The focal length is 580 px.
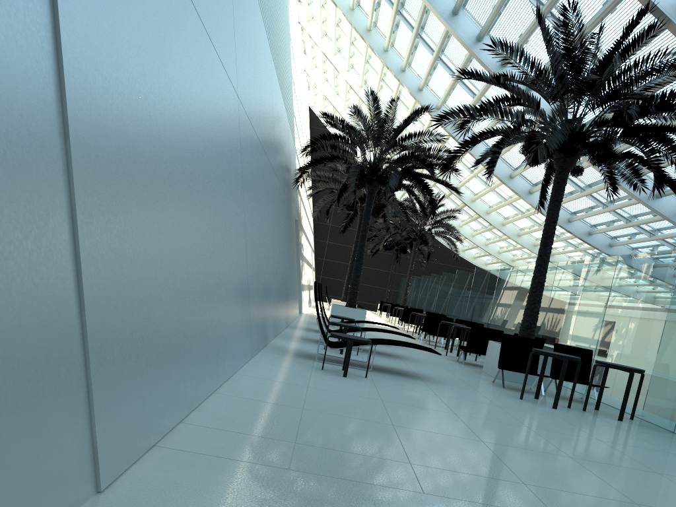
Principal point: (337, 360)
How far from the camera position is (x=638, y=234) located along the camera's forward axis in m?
20.9

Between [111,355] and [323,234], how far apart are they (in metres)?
39.0

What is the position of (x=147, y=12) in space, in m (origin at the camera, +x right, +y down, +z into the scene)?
(-1.17, -2.14, 3.55)

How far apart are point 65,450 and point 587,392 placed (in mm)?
7897

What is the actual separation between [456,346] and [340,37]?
1692cm

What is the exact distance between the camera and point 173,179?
4023 mm

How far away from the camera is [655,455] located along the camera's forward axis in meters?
6.08

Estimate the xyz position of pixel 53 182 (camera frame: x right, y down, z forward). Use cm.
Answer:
(-113, -71, 229)

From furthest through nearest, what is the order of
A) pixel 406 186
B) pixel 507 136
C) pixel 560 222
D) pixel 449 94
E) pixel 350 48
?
1. pixel 350 48
2. pixel 560 222
3. pixel 449 94
4. pixel 406 186
5. pixel 507 136

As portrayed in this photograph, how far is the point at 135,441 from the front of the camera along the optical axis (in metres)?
3.07

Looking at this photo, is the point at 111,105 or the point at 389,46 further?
the point at 389,46

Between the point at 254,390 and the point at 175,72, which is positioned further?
the point at 254,390

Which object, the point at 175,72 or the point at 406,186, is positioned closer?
the point at 175,72

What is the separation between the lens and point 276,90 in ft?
43.1

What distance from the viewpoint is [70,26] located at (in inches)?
96.7

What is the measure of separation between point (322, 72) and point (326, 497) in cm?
3286

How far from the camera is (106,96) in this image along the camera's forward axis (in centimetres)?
283

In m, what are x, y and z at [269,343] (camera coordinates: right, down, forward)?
(-1.14, -0.28, 9.62)

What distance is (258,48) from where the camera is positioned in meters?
9.64

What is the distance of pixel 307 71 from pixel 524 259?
16.4 metres

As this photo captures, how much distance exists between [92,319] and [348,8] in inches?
897

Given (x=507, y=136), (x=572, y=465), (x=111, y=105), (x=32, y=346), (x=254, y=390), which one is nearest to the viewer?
(x=32, y=346)

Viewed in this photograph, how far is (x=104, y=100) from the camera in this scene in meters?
2.80
